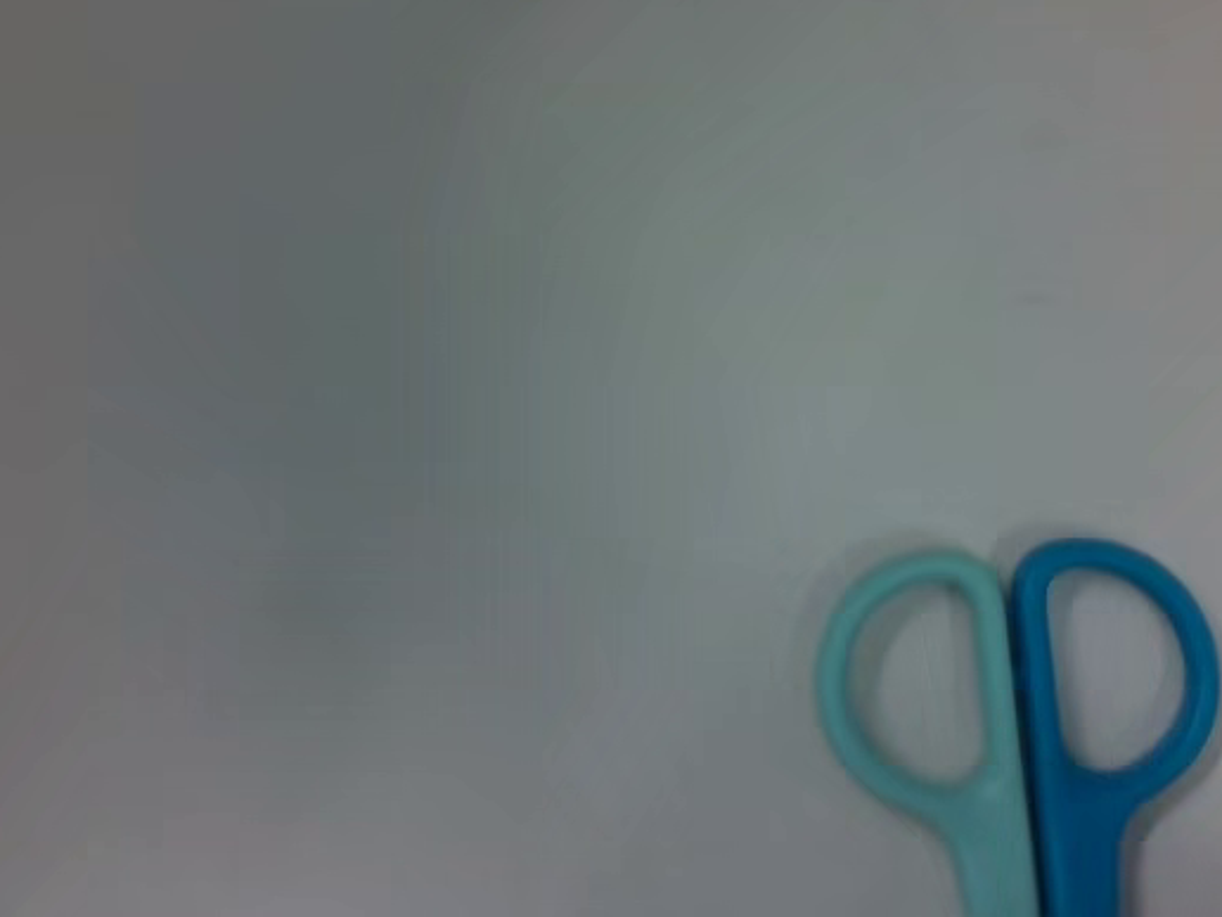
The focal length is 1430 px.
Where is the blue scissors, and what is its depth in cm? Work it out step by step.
Position in the image: (986, 816)
Endpoints: (825, 727), (1213, 727)
Size in the image = 1213 − 825 = 388 px
Physical size ≈ 5.0 cm
Depth = focal length × physical size / size in the image = 1430 × 5.0 / 388 = 18.4 cm
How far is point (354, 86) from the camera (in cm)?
21.2
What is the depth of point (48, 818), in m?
0.195
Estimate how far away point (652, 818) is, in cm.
19.2
